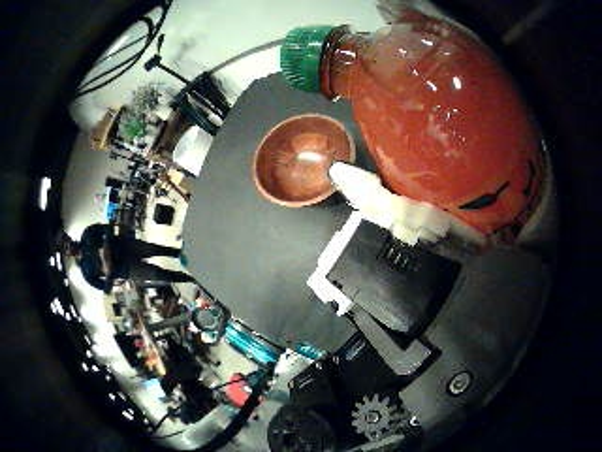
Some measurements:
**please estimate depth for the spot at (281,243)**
It's about 338 millimeters away.

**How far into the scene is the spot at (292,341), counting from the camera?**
It's about 295 millimeters away.

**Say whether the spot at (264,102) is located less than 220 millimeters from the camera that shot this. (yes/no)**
no

